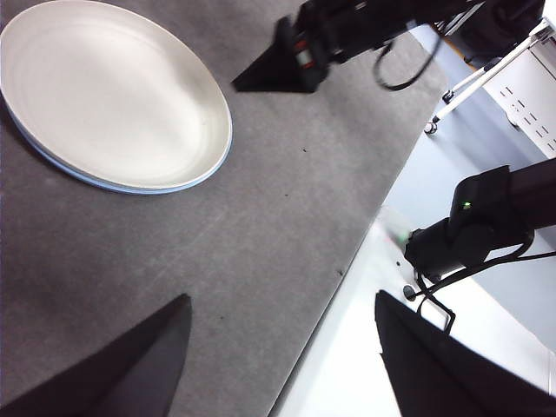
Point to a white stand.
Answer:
(487, 69)

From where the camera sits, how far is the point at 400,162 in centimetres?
60.1

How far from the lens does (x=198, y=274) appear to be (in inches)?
13.73

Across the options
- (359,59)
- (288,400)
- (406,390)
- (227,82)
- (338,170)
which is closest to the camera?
(406,390)

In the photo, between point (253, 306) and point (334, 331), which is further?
point (334, 331)

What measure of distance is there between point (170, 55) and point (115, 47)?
0.179 feet

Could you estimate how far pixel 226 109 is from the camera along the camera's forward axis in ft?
1.389

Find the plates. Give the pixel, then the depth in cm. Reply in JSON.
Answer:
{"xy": [114, 95], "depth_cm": 37.6}

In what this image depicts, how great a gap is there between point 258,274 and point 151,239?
10.5 cm

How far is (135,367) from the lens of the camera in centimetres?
8.5

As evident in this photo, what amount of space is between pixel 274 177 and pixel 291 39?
5.72 inches

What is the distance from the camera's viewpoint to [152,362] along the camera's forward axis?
0.093 m

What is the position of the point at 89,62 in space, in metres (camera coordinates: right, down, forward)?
(-0.185, -0.138, 0.375)

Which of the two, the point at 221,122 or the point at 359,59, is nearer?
the point at 221,122

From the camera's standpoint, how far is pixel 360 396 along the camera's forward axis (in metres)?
0.380

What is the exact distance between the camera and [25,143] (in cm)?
31.9

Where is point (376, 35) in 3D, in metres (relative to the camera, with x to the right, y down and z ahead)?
(0.085, -0.162, 0.368)

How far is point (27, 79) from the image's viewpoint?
12.63 inches
